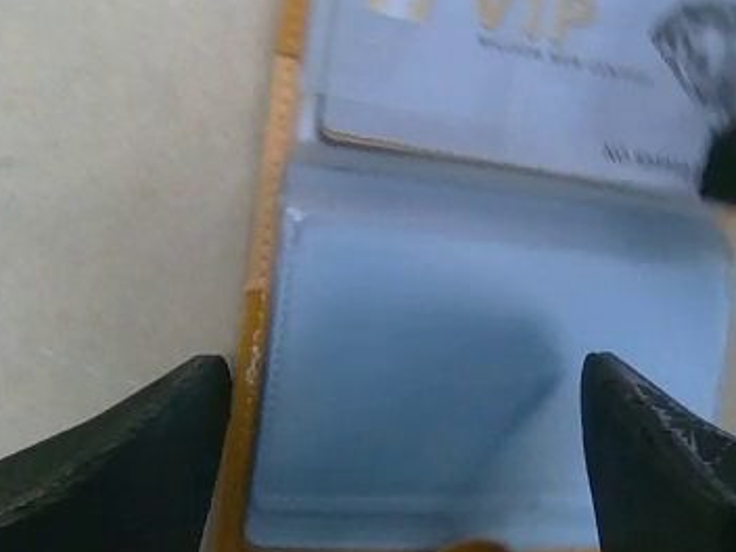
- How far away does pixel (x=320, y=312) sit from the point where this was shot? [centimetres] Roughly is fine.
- It's roughly 15 cm from the lens.
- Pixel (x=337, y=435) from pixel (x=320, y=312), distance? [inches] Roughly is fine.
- It comes to 1 in.
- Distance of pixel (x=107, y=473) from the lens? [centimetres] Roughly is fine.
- Maybe 10 cm.
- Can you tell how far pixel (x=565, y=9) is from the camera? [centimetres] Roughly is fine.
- That's 15 cm.
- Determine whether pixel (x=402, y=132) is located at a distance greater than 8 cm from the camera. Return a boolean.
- True
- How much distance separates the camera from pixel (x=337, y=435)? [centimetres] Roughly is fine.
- 15 cm from the camera.
